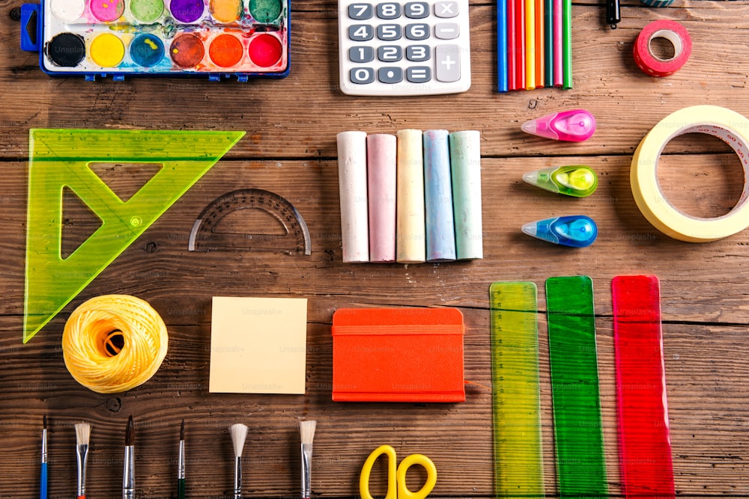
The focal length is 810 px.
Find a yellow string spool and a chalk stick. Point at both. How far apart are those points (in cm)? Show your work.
Yellow string spool: pixel (114, 343), depth ≈ 66.9 cm
Chalk stick: pixel (437, 196), depth ≈ 65.9 cm
Offset in the image plane ≈ 29.2 cm
Depth offset = 66.9 - 65.9 = 1.0 cm
Distance = √(offset in the image plane² + depth offset²) = √(29.2² + 1.0²) = 29.2 cm
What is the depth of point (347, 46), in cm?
68.0
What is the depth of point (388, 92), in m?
0.681
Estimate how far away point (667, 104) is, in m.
0.686
